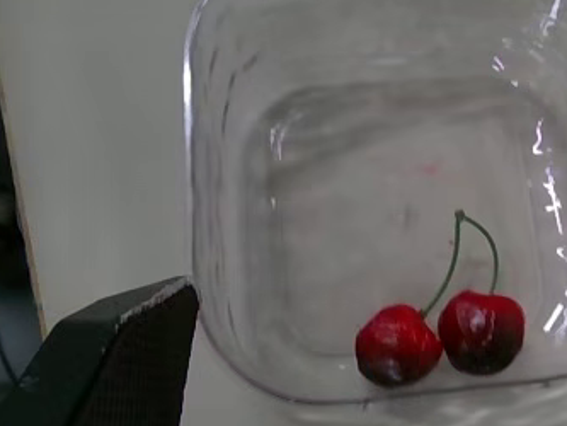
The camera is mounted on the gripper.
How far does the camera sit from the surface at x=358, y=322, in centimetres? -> 25.9 cm.
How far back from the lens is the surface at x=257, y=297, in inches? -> 10.5 in.
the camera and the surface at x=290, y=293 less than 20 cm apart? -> Nope.
